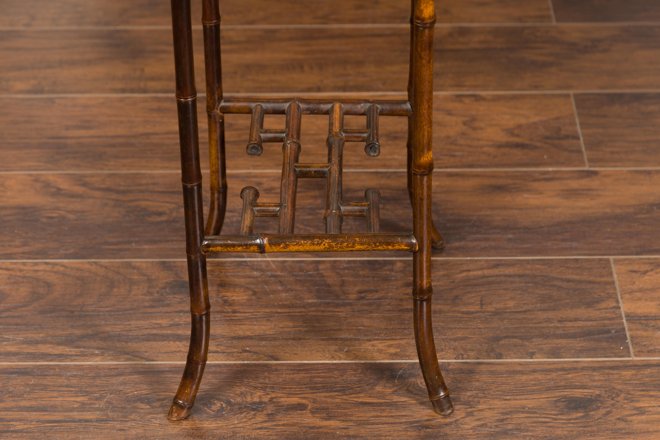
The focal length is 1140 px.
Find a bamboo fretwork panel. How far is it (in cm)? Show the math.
Pixel: (312, 171)
Endpoints: (282, 251), (344, 100)
Size in pixels = sqrt((344 - 282)^2 + (251 - 100)^2) = 163 px
True size: about 23.4 cm
Distance from the camera = focal length * true size / size in pixels = 1140 * 23.4 / 163 = 163.7 cm
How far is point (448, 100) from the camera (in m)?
2.253
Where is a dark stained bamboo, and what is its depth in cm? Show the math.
Pixel: (311, 243)
Endpoints: (202, 245), (416, 241)
Size in pixels = sqrt((416 - 202)^2 + (245 - 241)^2) = 214 px
True size: about 29.2 cm
Distance from the camera = focal length * true size / size in pixels = 1140 * 29.2 / 214 = 155.6 cm
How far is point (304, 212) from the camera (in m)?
2.005
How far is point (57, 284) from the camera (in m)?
1.862
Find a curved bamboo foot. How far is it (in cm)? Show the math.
Pixel: (430, 357)
Endpoints: (416, 297), (443, 415)
Size in pixels = sqrt((443 - 416)^2 + (415 - 297)^2) = 121 px
True size: about 17.3 cm
Distance from the camera = focal length * true size / size in pixels = 1140 * 17.3 / 121 = 163.0 cm
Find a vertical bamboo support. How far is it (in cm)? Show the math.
Pixel: (289, 169)
Endpoints: (285, 233), (294, 101)
Size in pixels = sqrt((294 - 285)^2 + (233 - 101)^2) = 132 px
True size: about 19.2 cm
Distance from the camera = focal length * true size / size in pixels = 1140 * 19.2 / 132 = 165.8 cm
